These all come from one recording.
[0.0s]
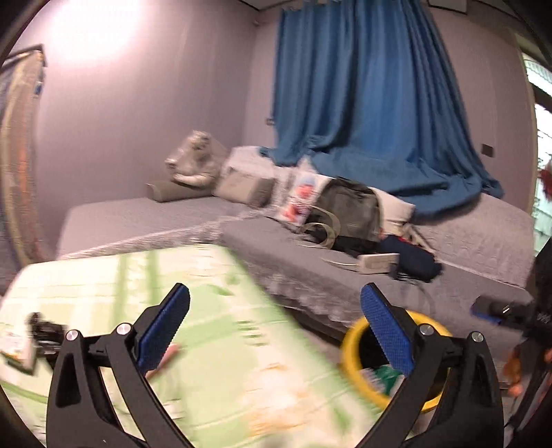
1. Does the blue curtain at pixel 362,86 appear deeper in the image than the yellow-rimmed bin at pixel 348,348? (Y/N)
Y
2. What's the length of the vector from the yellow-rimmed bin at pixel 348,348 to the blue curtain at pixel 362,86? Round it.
70 inches
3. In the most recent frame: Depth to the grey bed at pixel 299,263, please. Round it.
35 inches
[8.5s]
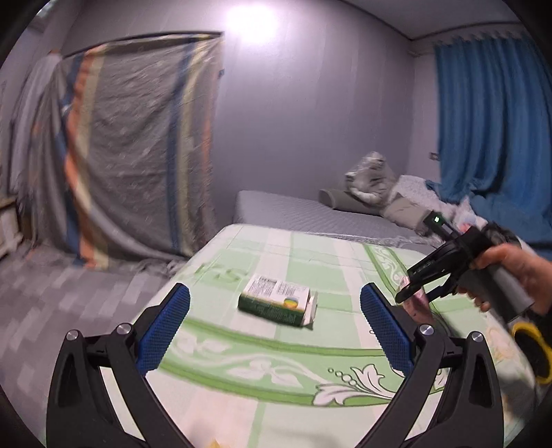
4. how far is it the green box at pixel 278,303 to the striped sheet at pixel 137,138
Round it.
52 inches
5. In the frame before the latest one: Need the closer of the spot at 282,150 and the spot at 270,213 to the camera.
The spot at 270,213
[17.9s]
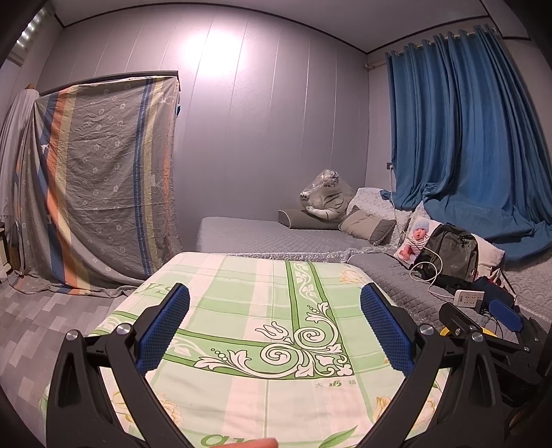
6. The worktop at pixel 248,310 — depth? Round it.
18 inches
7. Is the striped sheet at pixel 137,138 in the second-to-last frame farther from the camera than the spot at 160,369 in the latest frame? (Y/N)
Y
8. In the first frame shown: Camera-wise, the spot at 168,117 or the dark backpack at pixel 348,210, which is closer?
The dark backpack at pixel 348,210
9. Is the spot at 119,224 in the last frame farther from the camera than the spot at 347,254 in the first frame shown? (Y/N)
Y
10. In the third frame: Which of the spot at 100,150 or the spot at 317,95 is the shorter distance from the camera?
The spot at 100,150
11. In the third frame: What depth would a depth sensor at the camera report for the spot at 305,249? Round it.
54 inches
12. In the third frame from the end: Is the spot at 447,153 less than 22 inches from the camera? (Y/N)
N
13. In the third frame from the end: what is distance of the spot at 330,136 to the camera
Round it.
58 inches
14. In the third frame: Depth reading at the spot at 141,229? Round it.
51 inches
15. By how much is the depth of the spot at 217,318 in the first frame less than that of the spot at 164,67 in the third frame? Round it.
44 inches
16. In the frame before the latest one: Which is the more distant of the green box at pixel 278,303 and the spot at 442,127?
The spot at 442,127
